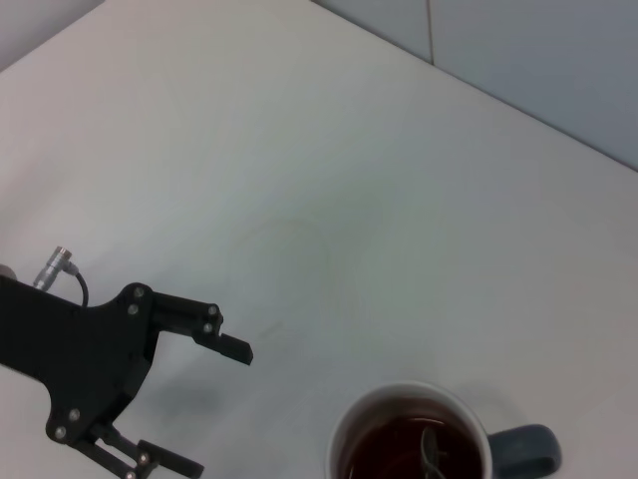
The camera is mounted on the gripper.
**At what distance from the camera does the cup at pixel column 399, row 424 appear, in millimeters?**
about 337 mm

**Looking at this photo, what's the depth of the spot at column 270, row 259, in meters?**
about 0.473 m

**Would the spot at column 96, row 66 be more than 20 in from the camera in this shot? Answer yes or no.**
yes

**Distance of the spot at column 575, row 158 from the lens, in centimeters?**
about 46.7 cm

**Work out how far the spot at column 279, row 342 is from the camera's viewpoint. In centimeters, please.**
about 43.3 cm

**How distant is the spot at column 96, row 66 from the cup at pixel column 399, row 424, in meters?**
about 0.513 m

